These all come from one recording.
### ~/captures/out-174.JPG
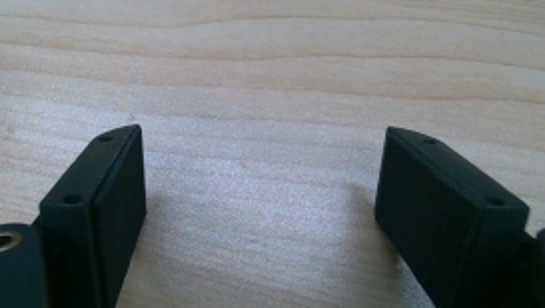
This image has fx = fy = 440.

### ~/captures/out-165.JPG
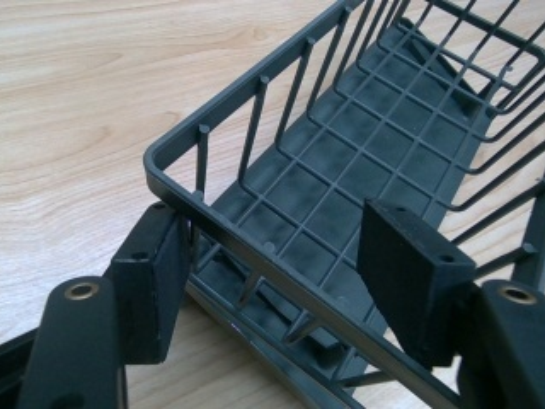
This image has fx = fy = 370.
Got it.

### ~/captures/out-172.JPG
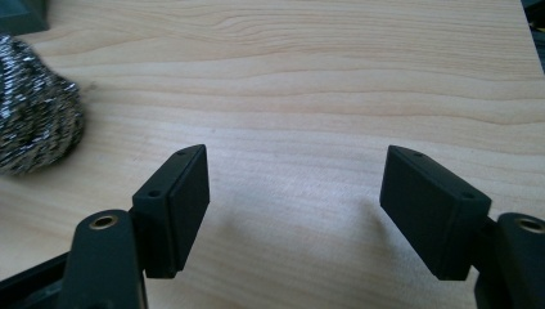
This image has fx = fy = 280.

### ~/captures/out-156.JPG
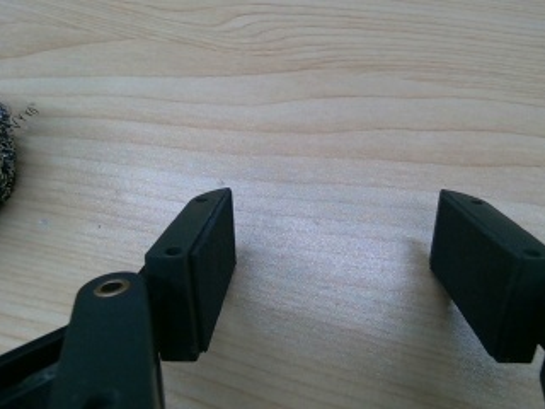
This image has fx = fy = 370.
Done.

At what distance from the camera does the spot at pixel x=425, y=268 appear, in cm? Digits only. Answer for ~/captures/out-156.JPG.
10.6
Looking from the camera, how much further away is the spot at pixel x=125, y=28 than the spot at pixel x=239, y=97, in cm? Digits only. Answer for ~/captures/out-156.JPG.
2.3
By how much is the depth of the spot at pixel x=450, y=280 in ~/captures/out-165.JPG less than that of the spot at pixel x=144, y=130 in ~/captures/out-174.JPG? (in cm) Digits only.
4.3
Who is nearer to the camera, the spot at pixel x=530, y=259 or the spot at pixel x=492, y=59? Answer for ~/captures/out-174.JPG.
spot at pixel x=530, y=259
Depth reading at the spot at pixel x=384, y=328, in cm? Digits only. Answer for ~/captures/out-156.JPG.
9.9
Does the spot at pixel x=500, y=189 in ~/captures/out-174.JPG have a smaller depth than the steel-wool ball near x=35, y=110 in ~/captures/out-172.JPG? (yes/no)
Yes.
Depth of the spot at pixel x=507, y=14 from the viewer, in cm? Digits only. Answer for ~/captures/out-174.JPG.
15.5
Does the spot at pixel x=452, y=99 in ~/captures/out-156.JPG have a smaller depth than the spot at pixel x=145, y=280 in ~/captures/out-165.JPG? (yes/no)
No.
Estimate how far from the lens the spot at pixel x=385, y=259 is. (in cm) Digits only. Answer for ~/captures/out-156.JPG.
10.9
